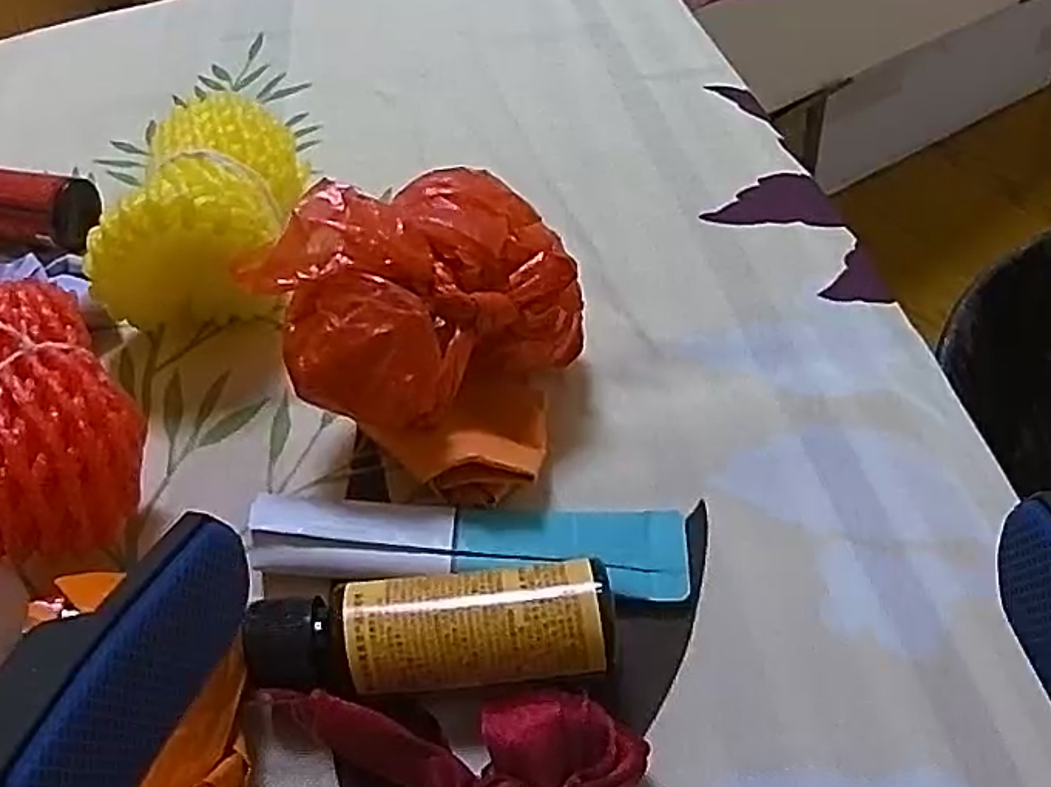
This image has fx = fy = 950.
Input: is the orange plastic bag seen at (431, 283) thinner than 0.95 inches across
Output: no
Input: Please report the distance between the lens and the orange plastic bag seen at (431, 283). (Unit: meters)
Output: 0.199 meters
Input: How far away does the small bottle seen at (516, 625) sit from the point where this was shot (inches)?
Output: 6.4 inches
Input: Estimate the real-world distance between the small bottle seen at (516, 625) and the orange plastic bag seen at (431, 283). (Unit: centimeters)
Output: 7.4 centimeters
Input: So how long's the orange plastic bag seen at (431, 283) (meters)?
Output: 0.065 meters
